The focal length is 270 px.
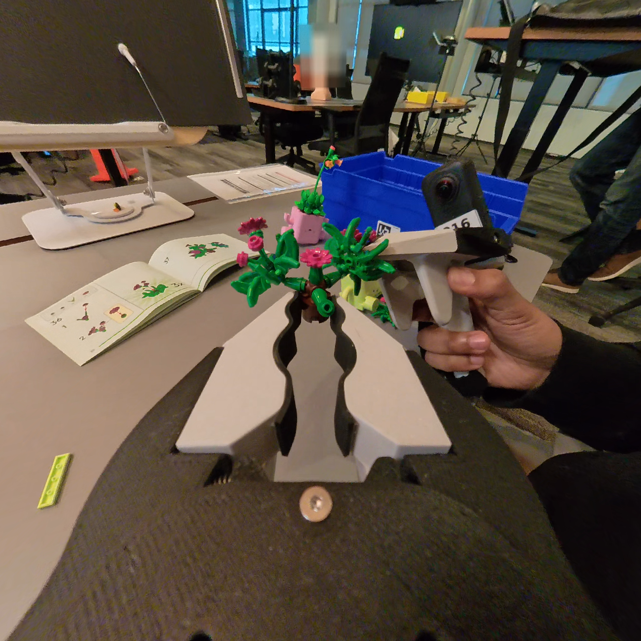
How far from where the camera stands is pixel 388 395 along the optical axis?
0.077 m

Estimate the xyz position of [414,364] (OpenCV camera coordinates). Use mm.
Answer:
(31, 15, 88)

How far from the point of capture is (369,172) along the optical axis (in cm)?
54.9

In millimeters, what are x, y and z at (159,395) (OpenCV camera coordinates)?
(-136, 64, 228)

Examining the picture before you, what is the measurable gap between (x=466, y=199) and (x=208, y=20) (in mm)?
445

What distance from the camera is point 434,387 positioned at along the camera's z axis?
80 mm

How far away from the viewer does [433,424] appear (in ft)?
0.226

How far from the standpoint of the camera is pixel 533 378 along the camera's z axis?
8.33 inches

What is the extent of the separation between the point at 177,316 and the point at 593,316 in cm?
194.4

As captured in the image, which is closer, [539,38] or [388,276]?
[388,276]

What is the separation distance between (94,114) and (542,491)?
1.933 feet

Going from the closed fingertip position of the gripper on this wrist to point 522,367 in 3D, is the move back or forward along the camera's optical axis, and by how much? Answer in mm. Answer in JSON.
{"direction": "forward", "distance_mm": 60}

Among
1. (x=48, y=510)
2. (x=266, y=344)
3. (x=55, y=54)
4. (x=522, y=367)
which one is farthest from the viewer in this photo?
(x=55, y=54)

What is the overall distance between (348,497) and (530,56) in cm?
178.7

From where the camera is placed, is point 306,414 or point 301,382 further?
point 301,382

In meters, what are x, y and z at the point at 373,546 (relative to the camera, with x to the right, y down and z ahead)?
(0.009, 0.038, 0.045)

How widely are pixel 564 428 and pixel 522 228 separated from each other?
2770 mm

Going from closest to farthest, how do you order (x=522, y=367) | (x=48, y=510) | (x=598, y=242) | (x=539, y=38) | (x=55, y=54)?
(x=48, y=510), (x=522, y=367), (x=55, y=54), (x=539, y=38), (x=598, y=242)

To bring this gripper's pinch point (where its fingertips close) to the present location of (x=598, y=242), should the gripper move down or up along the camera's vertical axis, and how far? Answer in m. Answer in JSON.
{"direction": "up", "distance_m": 0.395}

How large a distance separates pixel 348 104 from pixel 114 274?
273.5 cm

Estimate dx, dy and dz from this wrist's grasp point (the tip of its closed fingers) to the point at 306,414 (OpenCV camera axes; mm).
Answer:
(-12, 93, 74)

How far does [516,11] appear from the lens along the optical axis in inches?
184.93

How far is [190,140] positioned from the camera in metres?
0.403

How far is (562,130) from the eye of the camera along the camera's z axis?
479.4cm

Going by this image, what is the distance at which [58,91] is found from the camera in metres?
0.314

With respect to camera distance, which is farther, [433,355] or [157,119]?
[157,119]

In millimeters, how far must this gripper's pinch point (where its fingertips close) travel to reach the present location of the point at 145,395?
183
